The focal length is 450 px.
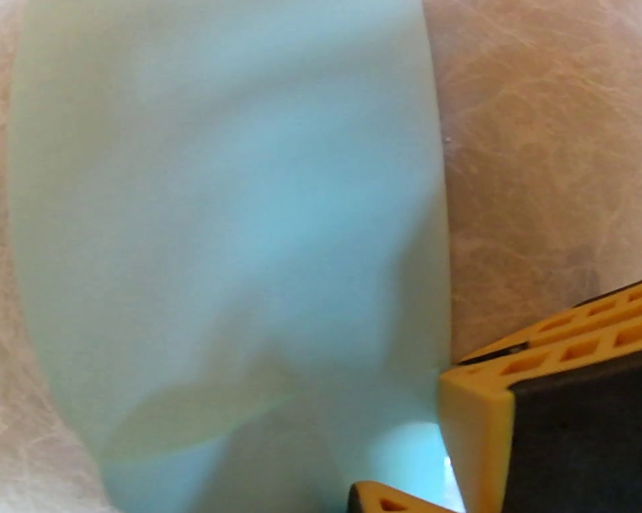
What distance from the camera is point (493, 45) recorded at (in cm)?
10.8

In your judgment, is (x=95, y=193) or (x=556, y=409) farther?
(x=95, y=193)

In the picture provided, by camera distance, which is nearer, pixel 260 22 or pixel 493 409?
pixel 493 409

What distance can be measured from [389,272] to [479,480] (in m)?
0.050

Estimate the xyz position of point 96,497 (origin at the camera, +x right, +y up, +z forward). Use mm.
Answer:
(-59, -64, 94)

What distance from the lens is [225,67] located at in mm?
97

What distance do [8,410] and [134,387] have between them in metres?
0.042

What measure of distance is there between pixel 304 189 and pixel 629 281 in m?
0.102

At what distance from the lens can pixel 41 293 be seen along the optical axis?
9.4cm

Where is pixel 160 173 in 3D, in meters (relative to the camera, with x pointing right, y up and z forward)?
(-0.036, 0.019, 0.096)

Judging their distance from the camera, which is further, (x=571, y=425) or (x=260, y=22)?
(x=260, y=22)

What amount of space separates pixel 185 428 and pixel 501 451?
70 mm

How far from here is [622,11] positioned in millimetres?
115

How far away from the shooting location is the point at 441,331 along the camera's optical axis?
104mm

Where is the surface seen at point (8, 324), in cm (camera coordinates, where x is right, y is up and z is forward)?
(-8.0, -1.7, 9.3)

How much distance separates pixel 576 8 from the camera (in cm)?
11.2

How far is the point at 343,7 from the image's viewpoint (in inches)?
3.97

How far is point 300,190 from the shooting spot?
9.9 centimetres

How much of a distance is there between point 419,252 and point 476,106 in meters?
0.042

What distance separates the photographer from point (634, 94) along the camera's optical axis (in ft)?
0.373

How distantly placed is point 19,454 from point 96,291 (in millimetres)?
55
